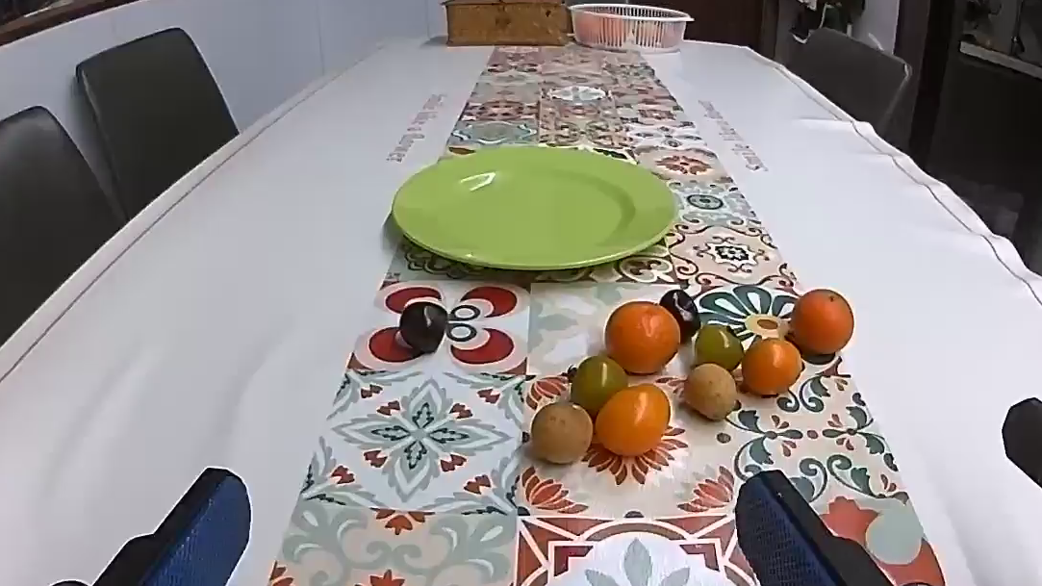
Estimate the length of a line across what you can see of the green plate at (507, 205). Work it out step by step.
Physical span ≈ 21.7 cm
Opposite edges: (393, 207), (675, 207)
Span in the image = 675 - 393 = 282 px
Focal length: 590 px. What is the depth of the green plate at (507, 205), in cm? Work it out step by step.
Distance = focal length · physical span / span in the image = 590 · 21.7 / 282 = 45.4 cm
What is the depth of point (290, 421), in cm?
28.9
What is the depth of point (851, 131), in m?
0.699
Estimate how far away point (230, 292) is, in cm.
39.5
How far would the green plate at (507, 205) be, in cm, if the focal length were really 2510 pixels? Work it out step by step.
Distance = focal length · physical span / span in the image = 2510 · 21.7 / 282 = 193.1 cm
